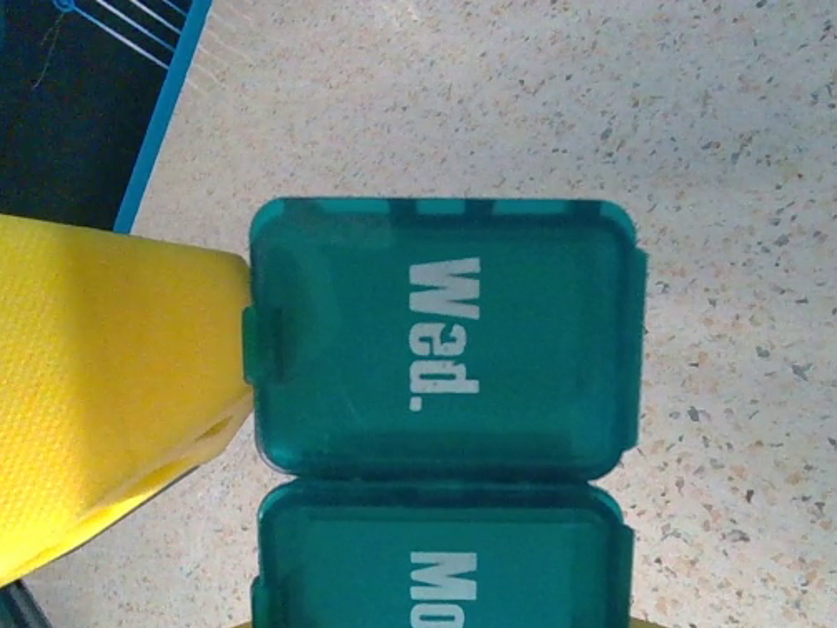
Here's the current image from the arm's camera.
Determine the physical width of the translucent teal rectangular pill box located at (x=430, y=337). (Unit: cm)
It measures about 2.8 cm.
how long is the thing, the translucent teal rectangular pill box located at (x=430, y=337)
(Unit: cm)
It measures roughly 4.1 cm.
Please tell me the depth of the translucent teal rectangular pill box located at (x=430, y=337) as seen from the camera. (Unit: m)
The translucent teal rectangular pill box located at (x=430, y=337) sits about 0.066 m away.
